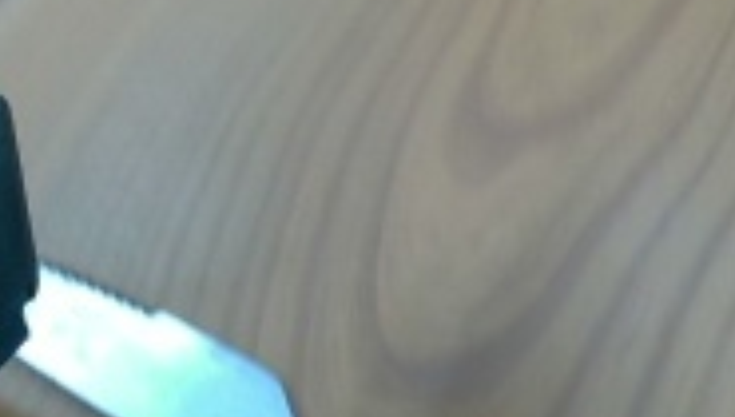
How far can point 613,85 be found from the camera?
0.625 feet

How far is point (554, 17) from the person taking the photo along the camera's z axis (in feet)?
0.65

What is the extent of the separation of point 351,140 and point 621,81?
0.06 m

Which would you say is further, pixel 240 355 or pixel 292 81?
pixel 292 81

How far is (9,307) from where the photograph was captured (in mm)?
82

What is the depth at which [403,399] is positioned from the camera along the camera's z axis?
0.16 metres

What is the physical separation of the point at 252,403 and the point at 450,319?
0.04m

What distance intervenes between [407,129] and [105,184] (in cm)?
6.4

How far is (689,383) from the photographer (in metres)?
0.17

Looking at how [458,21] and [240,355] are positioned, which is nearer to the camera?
[240,355]

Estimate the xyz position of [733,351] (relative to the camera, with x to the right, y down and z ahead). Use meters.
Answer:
(0.072, 0.028, 0.168)

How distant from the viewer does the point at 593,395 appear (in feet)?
0.54

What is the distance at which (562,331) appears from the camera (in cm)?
16.9

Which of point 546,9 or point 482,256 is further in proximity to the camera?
point 546,9

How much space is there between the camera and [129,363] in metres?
0.16

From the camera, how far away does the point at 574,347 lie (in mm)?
168

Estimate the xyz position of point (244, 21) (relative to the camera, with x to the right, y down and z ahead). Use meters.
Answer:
(-0.028, -0.042, 0.194)

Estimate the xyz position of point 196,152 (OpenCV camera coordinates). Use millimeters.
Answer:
(-35, -12, 181)

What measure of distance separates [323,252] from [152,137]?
0.145ft

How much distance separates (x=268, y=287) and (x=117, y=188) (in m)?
0.04

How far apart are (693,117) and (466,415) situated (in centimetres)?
8.3
